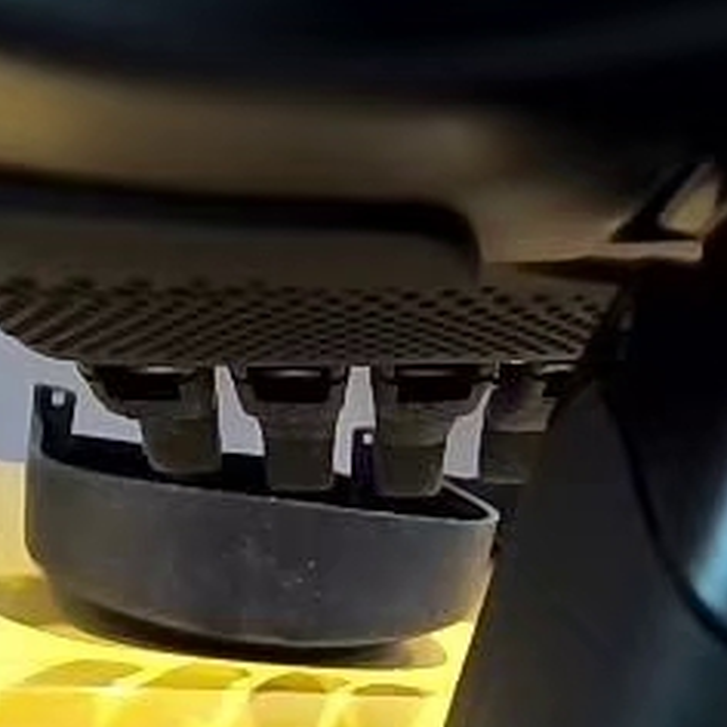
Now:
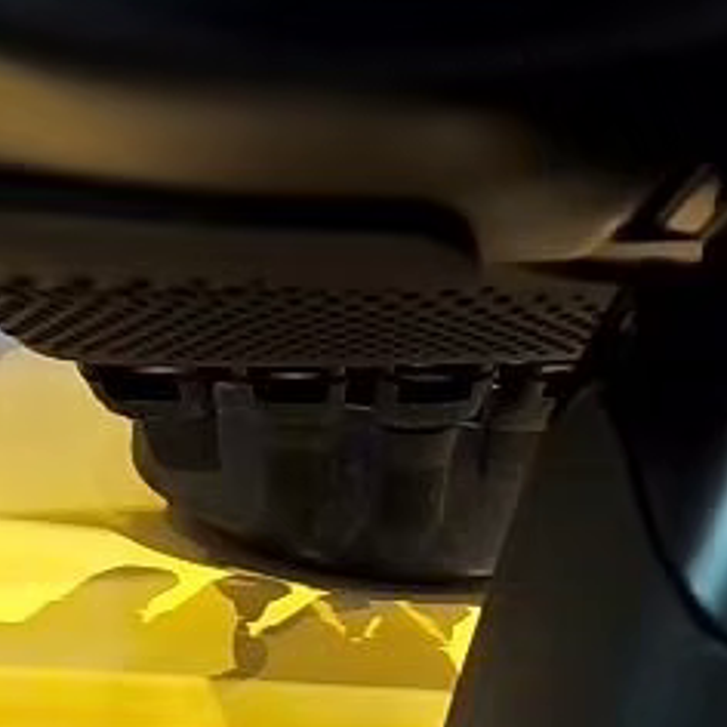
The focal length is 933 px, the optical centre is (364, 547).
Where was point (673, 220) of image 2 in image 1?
on the gripper
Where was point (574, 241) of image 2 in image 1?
on the gripper
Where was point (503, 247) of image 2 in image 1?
on the gripper
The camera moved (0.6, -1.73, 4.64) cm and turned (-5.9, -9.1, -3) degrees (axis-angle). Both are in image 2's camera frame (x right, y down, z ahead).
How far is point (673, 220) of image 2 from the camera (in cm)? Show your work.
In image 1: it moves with the camera, so can't triangulate
Depth by eye: about 5.9 cm
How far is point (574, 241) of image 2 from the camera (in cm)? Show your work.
In image 1: it moves with the camera, so can't triangulate
Depth by eye: about 6.2 cm
